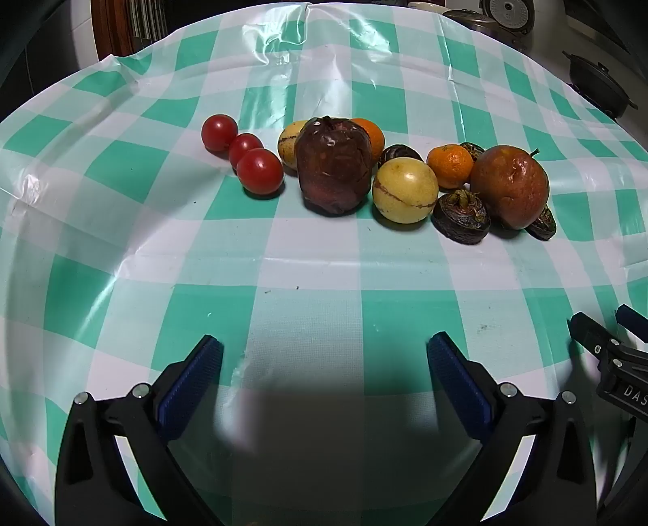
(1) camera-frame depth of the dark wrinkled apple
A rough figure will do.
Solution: It's roughly 13 cm from the lens.
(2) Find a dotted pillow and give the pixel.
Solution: This image doesn't seem to have a dotted pillow in it.
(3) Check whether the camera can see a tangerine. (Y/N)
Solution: Y
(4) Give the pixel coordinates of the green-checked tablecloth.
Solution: (x=307, y=259)
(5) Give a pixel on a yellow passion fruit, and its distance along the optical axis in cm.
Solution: (x=405, y=189), 14 cm
